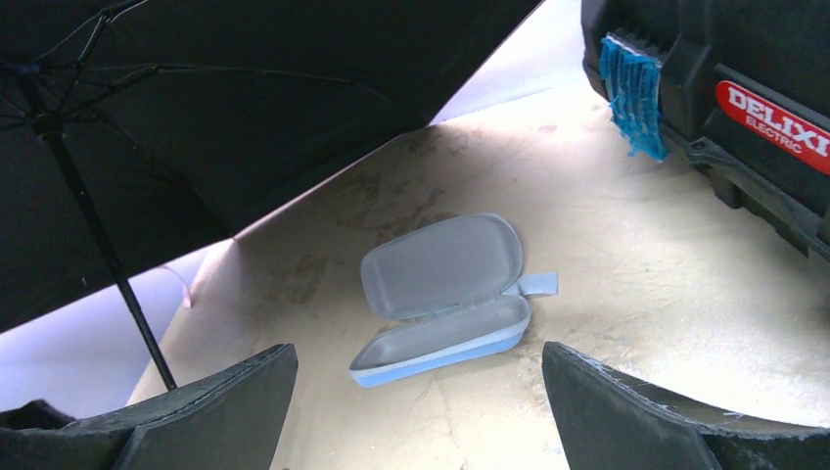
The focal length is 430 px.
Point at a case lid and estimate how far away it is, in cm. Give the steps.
Position in the image: (450, 264)
Endpoints: (432, 225), (452, 308)
Span in the image = sqrt((452 - 432)^2 + (308 - 225)^2) = 85 px
Actual span: about 8.9 cm
Depth = focal length * actual span / span in the image = 430 * 8.9 / 85 = 45.0 cm
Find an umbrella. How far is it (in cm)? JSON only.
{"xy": [197, 105], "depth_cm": 51.9}
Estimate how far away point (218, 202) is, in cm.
70.2
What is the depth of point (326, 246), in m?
0.635
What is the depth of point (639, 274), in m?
0.352
